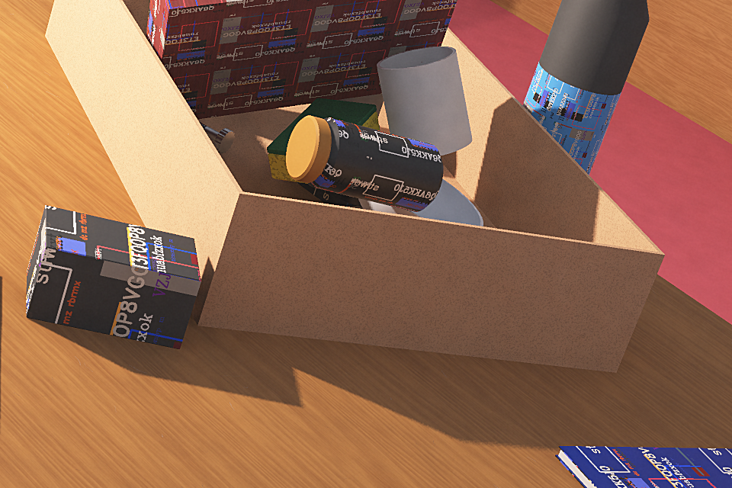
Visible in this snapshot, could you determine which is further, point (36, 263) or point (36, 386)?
point (36, 263)

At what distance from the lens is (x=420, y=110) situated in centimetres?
184.3

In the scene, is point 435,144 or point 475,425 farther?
point 435,144

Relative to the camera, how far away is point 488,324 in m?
1.723

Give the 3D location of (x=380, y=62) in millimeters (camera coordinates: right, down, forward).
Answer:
(13, -168, 1875)

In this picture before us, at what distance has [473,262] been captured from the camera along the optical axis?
5.532ft

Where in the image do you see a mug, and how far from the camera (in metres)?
(426, 97), 1.839 metres

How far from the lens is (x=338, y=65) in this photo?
1.901 metres

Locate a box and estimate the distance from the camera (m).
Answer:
(112, 277), 1.541 m

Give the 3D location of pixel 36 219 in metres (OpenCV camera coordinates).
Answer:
(-0.278, -0.021, 1.708)

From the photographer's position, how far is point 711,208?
4.347m

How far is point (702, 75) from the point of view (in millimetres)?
4864

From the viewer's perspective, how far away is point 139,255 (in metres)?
1.558

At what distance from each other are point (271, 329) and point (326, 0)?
0.324m

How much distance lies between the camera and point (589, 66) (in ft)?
6.510

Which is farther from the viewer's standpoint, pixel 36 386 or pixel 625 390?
pixel 625 390

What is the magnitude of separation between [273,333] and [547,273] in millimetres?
243

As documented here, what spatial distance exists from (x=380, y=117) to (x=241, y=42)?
0.404 m

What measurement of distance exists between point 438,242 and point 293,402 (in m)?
0.199
